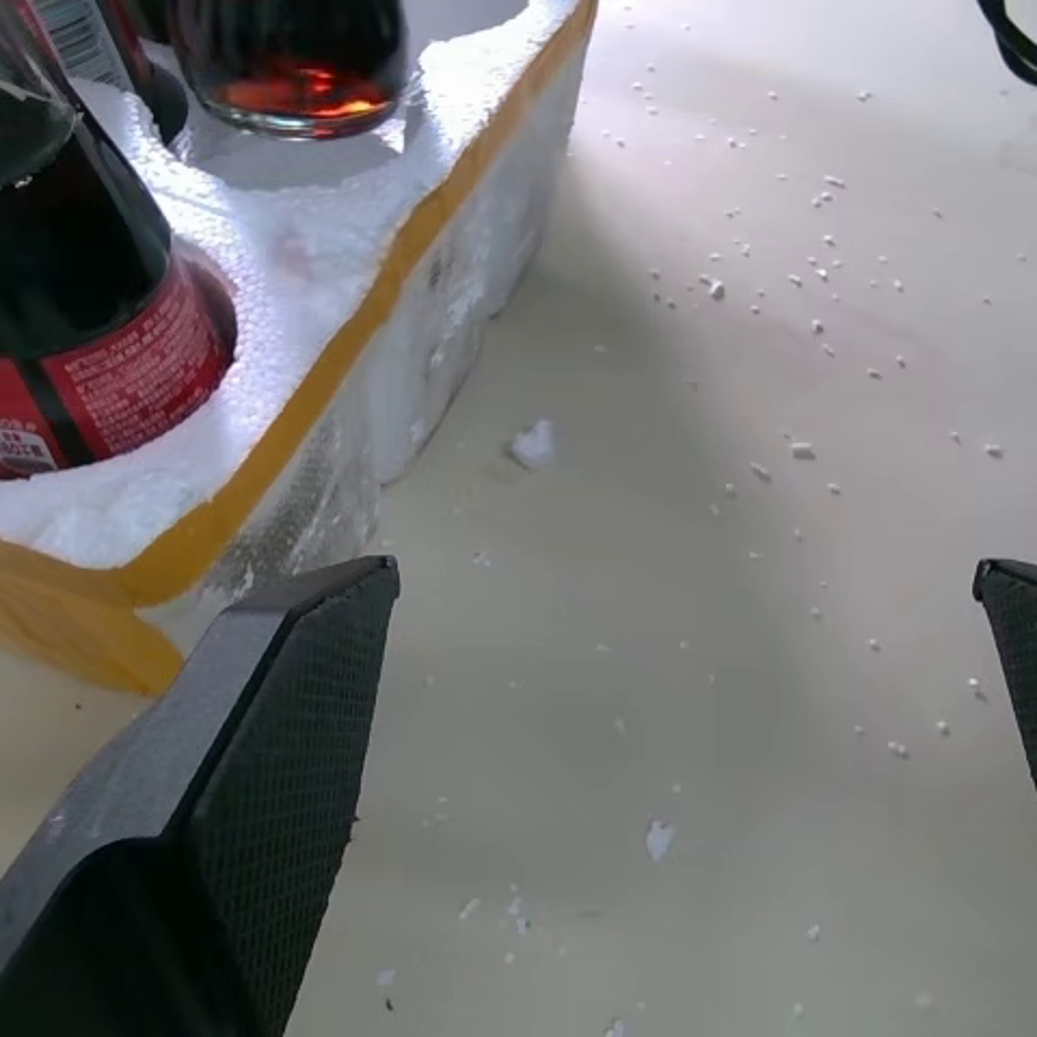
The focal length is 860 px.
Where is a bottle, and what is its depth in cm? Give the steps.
Position in the image: (316, 70)
Edges: (184, 69), (407, 69)
Apparent span = 407 - 184 = 223 px
True span ≈ 5.0 cm
Depth = focal length · true span / apparent span = 860 · 5.0 / 223 = 19.3 cm
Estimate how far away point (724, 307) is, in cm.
33.4
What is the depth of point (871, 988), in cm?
20.8
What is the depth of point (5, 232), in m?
0.13
